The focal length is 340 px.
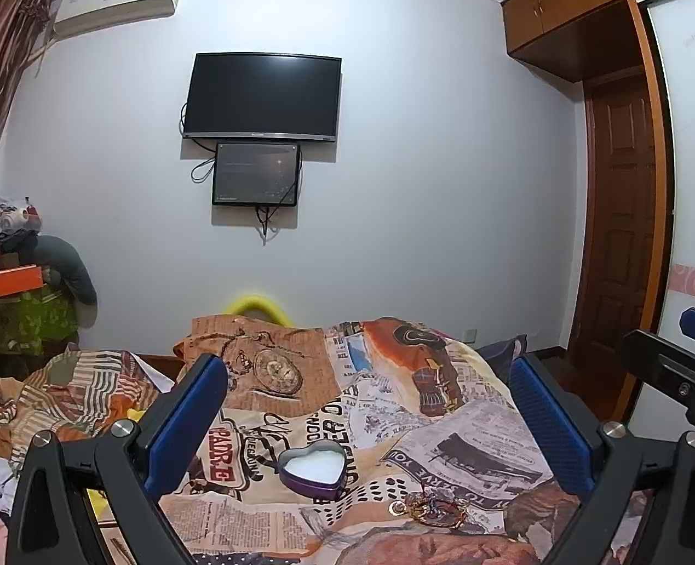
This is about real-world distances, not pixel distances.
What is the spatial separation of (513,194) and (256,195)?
1.44 meters

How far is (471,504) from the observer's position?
0.32 meters

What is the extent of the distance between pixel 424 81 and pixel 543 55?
844mm

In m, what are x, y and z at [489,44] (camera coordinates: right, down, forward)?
(0.855, -1.454, 1.547)

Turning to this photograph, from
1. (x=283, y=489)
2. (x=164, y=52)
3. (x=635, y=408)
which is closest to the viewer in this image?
(x=283, y=489)

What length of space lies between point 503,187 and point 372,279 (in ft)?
3.11

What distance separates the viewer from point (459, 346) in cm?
92.4

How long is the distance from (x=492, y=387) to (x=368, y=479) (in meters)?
0.43

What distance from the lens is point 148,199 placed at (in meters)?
1.39

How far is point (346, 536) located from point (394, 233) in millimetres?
1504

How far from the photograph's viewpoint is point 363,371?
86.9 centimetres

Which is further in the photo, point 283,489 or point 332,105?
point 332,105

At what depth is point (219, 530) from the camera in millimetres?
300

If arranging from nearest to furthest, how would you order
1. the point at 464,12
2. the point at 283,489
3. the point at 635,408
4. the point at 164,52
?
the point at 283,489, the point at 635,408, the point at 164,52, the point at 464,12

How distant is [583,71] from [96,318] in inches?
129.89

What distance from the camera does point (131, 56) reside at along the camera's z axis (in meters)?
1.19

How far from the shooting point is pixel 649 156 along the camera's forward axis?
1.23 m

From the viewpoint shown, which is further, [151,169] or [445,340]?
[151,169]

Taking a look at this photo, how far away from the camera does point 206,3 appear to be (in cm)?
120.1

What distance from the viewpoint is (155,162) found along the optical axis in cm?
136.1

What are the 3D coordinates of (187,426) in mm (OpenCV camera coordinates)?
(-47, 42, 83)

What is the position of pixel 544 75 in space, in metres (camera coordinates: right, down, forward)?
(1.310, -1.376, 1.659)

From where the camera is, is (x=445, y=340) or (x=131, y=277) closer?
(x=445, y=340)
